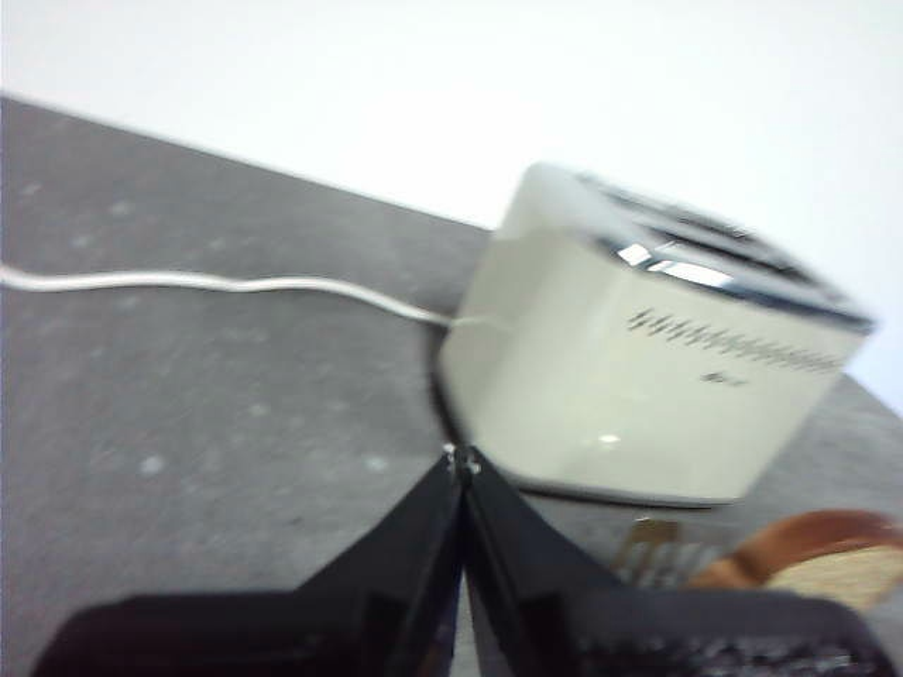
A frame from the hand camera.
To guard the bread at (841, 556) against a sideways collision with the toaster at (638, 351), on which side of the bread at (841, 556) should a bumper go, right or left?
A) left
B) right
A

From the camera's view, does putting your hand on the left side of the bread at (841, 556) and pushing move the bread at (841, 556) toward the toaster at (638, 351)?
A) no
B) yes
A

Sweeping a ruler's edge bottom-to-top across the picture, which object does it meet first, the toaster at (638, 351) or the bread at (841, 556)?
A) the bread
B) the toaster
A

